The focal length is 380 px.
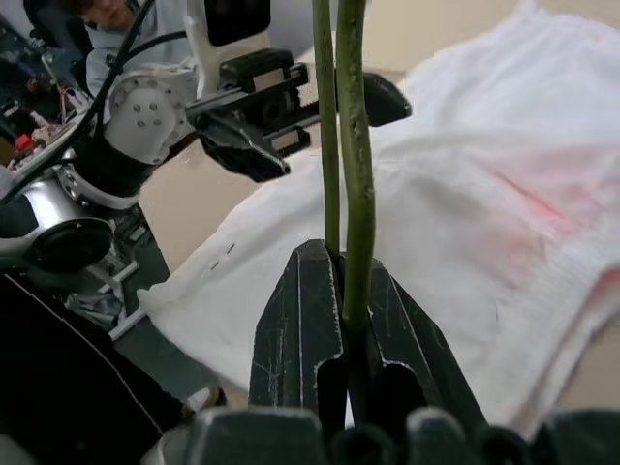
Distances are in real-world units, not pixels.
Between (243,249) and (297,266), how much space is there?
336 mm

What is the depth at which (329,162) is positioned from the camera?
3.34 inches

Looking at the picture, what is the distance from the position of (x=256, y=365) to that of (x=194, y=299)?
34.9cm

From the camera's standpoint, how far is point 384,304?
6.8 centimetres

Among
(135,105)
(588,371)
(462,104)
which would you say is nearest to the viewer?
(588,371)

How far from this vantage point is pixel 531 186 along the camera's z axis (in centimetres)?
27.9

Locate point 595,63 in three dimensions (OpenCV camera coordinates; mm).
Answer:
(245, -141, 323)

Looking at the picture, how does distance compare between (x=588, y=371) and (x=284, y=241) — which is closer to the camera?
(x=588, y=371)

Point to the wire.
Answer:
(348, 165)

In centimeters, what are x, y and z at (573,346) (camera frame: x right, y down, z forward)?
(14.3, 6.2, 20.3)

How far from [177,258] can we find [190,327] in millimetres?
135

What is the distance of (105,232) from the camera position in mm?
334

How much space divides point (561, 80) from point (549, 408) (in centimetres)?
28.0

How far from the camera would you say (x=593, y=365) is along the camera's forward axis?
7.72 inches

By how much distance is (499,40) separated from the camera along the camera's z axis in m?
0.423

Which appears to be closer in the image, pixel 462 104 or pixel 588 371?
pixel 588 371

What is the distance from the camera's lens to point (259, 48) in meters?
0.221

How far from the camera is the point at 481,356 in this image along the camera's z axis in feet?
0.724
